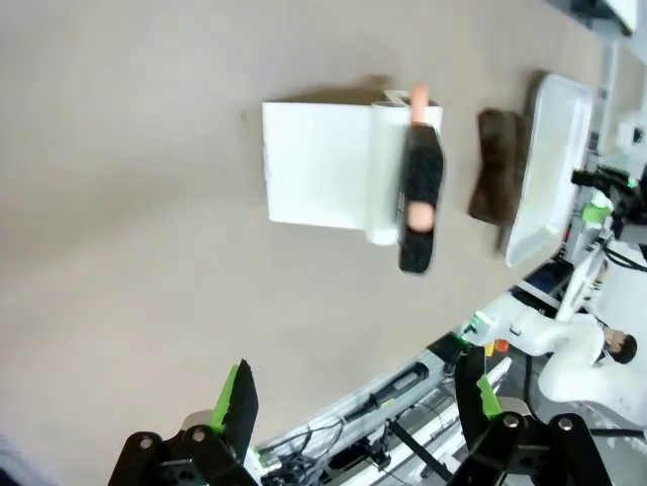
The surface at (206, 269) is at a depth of 307 mm.
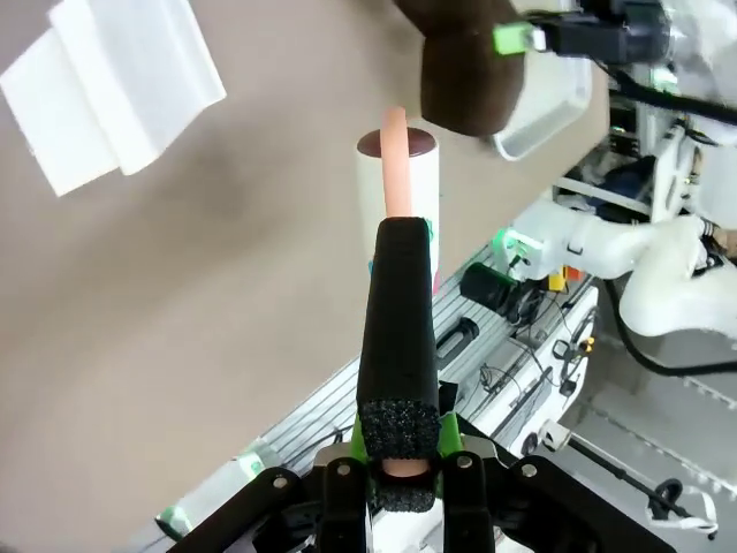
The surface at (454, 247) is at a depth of 538 mm.
